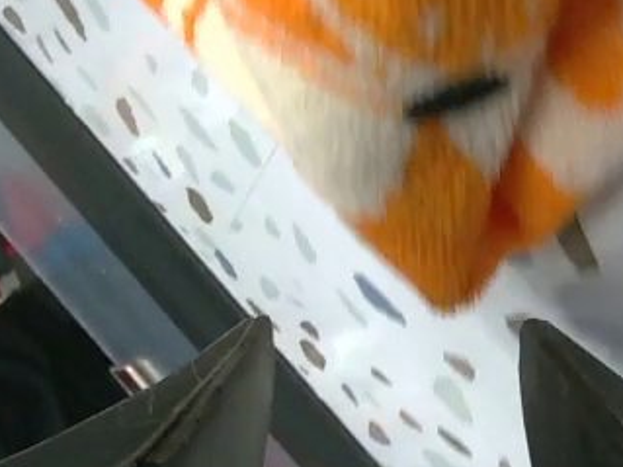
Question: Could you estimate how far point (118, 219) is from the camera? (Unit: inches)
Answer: Around 15.3 in

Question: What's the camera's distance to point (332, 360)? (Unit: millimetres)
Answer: Around 283 mm

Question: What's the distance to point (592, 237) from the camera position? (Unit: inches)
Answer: Around 5.0 in

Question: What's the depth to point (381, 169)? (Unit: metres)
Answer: Around 0.106 m

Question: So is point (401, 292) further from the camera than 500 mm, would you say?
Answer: No

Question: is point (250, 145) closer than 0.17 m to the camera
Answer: No

